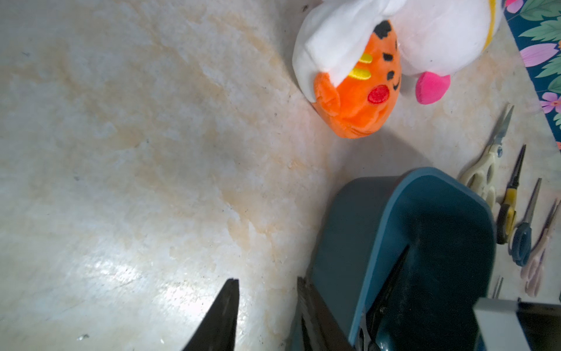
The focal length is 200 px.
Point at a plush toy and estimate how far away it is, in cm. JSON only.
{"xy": [345, 57], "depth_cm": 11.6}
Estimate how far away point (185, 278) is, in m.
0.142
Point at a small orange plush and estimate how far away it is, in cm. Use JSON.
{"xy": [355, 106], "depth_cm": 13.0}
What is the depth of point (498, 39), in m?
0.294
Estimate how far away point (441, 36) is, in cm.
14.2
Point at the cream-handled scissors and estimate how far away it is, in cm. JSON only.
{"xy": [478, 178], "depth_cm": 28.0}
